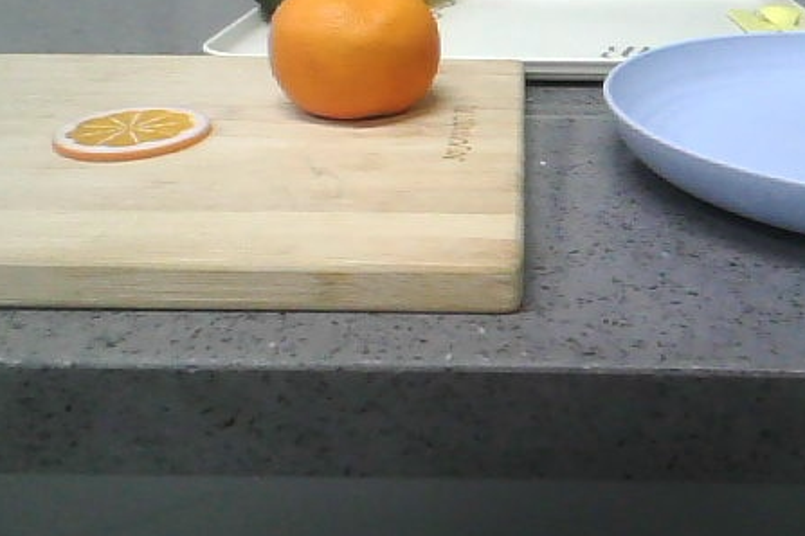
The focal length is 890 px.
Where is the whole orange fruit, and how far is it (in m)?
(344, 47), 0.355 m
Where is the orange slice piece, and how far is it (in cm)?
(148, 132), 36.3 cm
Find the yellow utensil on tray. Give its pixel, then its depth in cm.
(769, 18), 60.6 cm
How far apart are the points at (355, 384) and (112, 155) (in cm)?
15.7
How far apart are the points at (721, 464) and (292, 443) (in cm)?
12.3
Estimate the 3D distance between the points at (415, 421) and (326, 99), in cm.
16.5
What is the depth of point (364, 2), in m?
0.365
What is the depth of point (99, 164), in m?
0.333
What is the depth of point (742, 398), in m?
0.245
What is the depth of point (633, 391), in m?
0.245
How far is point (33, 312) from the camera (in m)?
0.266
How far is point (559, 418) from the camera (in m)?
0.248
